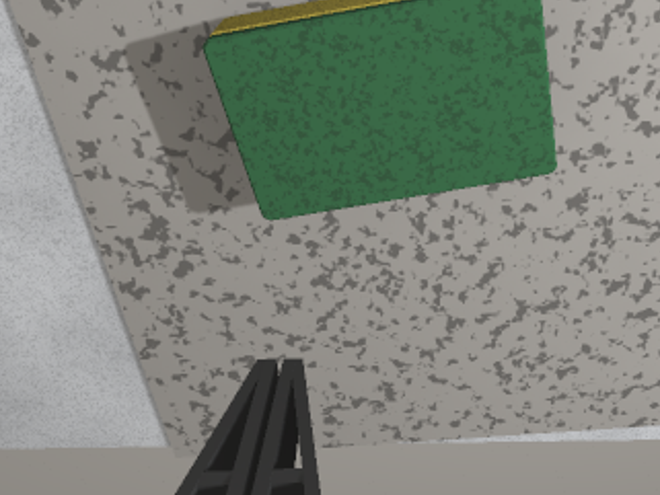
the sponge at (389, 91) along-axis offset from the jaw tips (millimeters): 132
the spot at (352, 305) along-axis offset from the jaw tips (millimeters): 158
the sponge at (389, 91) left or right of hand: right
